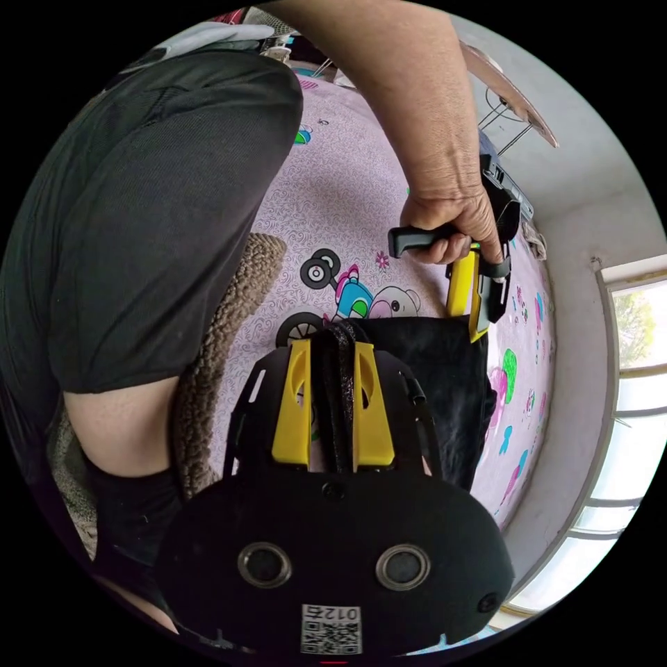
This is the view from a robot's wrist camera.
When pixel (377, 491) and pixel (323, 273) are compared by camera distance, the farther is pixel (323, 273).
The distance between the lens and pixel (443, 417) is 24.6 centimetres.
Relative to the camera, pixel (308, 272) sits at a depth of 22.7 centimetres.
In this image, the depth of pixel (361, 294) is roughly 25.0 centimetres.
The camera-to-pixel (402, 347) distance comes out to 23.4 centimetres.
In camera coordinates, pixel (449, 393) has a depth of 25.1 centimetres.
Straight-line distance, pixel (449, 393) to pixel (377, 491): 26.0 centimetres.
